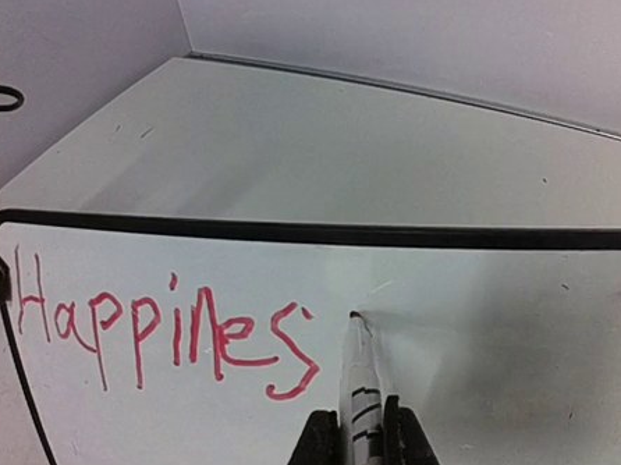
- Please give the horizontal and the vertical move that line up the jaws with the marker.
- For the TCP to aim directly at the marker, the required in-plane correction is 0.2 cm left and 0.2 cm up.
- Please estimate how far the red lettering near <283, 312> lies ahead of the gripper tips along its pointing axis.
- The approach-axis offset between the TCP and the red lettering near <283, 312> is 5.6 cm.
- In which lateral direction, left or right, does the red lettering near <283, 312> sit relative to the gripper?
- Relative to my fingers, the red lettering near <283, 312> is on my left.
